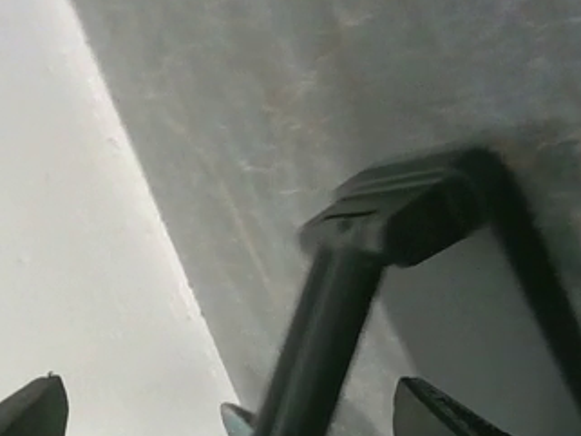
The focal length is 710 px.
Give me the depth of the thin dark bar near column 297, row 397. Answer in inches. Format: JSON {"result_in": 6.2}
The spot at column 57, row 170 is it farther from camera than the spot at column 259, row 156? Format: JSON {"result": true}
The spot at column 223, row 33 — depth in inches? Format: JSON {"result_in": 9.4}
